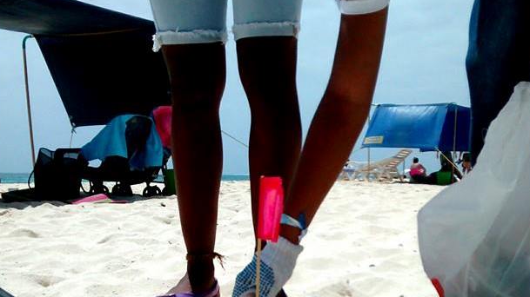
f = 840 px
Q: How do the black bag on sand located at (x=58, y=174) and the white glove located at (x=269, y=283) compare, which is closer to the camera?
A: white glove
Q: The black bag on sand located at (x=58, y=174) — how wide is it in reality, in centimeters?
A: 32.6
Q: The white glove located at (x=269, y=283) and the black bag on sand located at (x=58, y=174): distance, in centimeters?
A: 340.1
